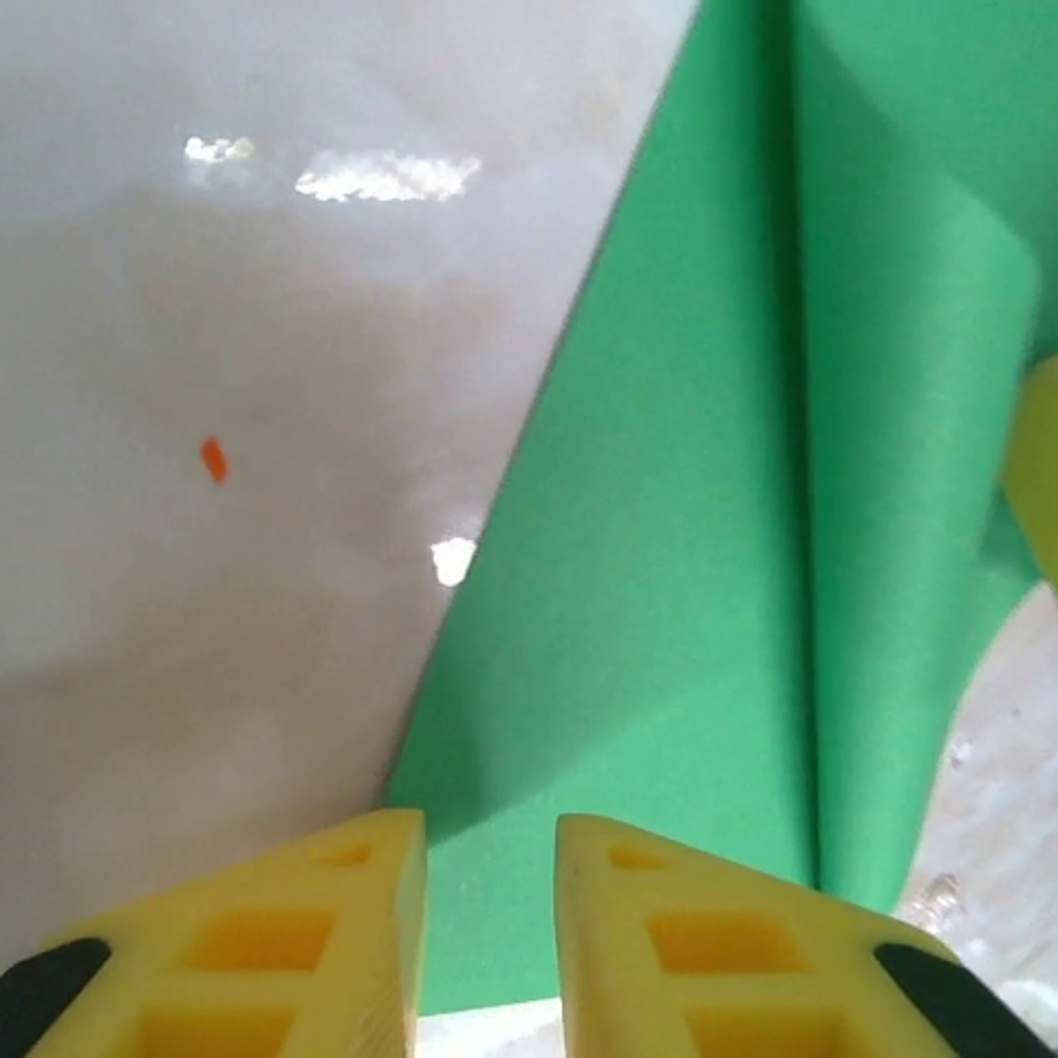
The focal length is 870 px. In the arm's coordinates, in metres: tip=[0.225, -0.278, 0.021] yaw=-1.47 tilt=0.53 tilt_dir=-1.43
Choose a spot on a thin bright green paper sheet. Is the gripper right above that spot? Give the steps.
Thin bright green paper sheet: at (752, 563)
Going straight down, the gripper lands at: (456, 805)
Offset right in the picture ≈ 0.041 m
Offset up in the picture ≈ 0.022 m
Picture right, in the arm's axes = (cos(yaw), sin(yaw)) = (cos(-1.47), sin(-1.47)) = (0.101, -0.995)
Picture up, in the arm's axes = (-sin(yaw), cos(yaw)) = (0.995, 0.101)
Move = offset right × picture right + offset up × picture up = 0.041 × (0.101, -0.995) + 0.022 × (0.995, 0.101) = (0.026, -0.039) m
New position = tip + move = (0.225, -0.278) + (0.026, -0.039) = (0.251, -0.317) m
Length of the move = √(0.026² + (-0.039)²) = 0.047 m
Lined up (within 0.02 m)? 0.047 ≥ 0.02, so no
